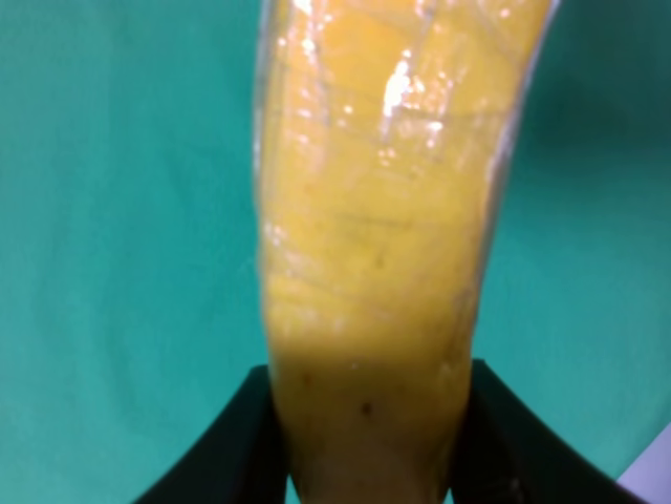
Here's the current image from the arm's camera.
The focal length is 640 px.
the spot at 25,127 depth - 29.7 centimetres
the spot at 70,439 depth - 32.4 centimetres
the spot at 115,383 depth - 31.6 centimetres
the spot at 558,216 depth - 30.0 centimetres
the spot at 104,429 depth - 32.2 centimetres
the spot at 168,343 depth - 31.1 centimetres
